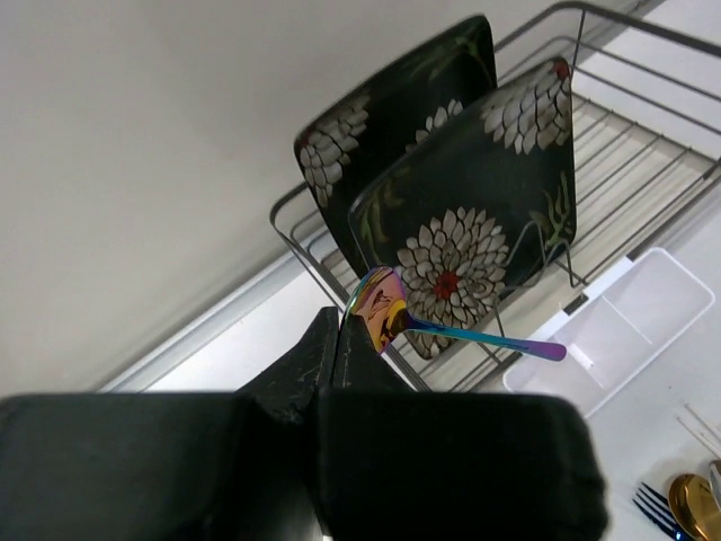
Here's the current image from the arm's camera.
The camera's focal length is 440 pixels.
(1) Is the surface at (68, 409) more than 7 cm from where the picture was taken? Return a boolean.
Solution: false
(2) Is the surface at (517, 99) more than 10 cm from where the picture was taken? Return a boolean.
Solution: true
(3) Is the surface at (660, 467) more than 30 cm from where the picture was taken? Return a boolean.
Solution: true
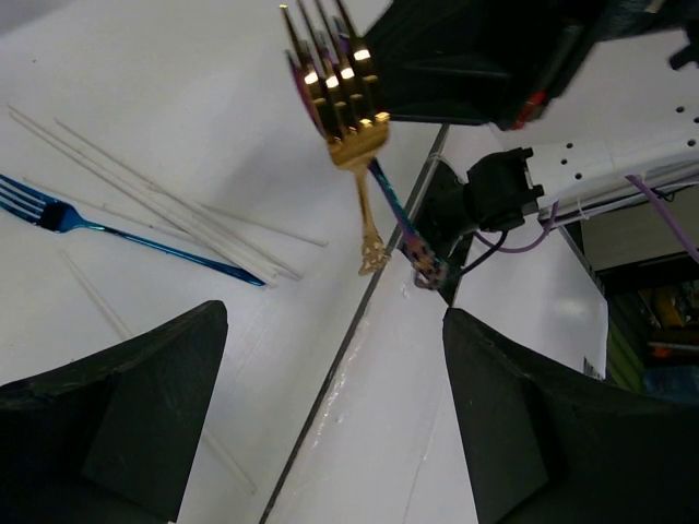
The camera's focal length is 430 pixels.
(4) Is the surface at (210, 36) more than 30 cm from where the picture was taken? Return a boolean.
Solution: true
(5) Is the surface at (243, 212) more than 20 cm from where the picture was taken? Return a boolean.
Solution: true
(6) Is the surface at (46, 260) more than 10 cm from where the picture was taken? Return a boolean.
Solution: true
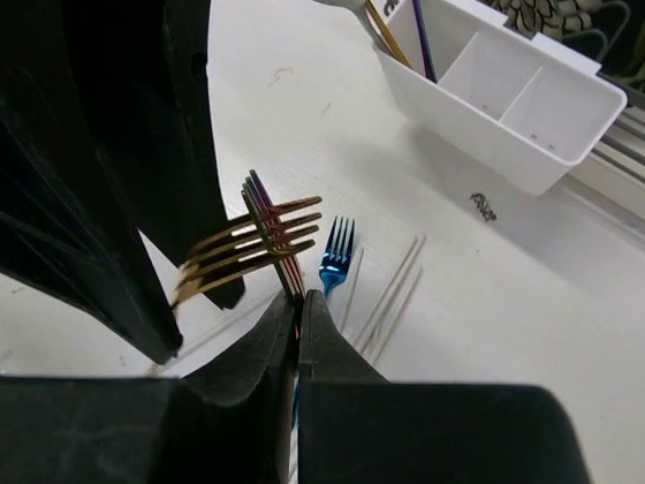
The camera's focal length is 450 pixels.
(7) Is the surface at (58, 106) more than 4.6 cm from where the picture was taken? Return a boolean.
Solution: true
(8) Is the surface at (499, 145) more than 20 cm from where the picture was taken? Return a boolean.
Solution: true
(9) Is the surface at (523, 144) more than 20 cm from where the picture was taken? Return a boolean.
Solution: true
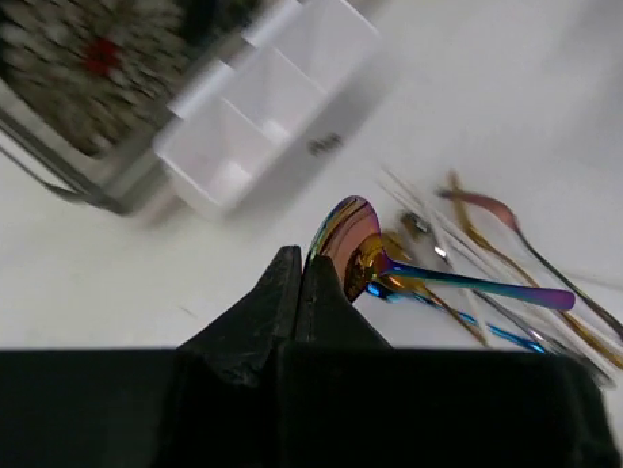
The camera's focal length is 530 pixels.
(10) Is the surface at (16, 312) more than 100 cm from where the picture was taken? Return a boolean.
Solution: false
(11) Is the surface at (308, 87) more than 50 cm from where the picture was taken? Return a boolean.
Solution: false
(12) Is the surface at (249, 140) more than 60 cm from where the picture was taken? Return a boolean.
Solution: false
